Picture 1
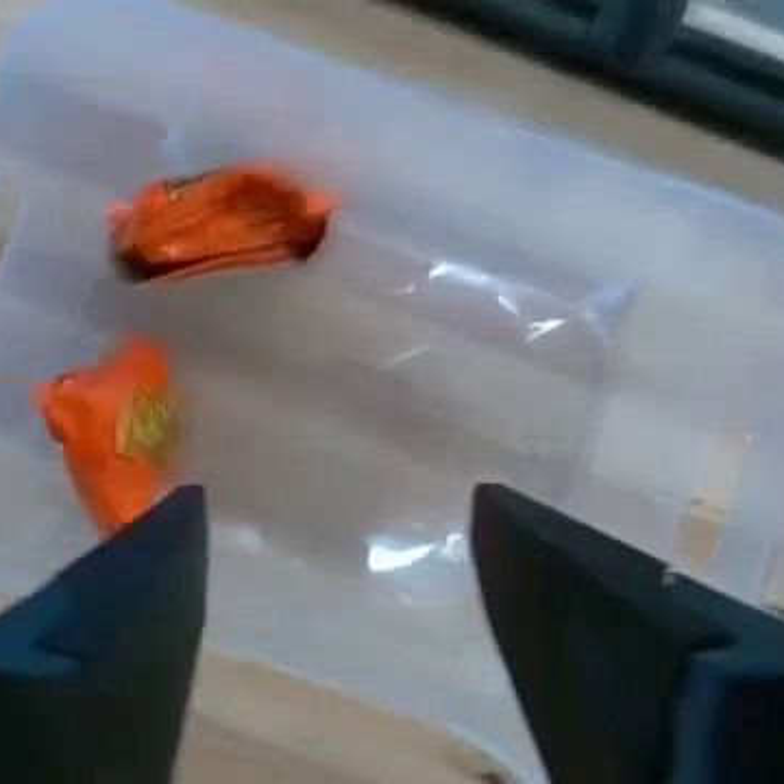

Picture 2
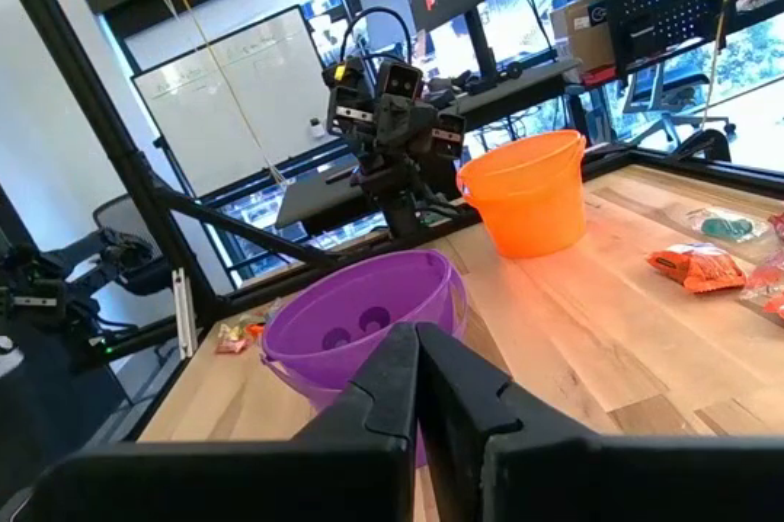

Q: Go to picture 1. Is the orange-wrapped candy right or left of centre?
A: Left
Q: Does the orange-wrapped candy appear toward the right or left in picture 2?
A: Right
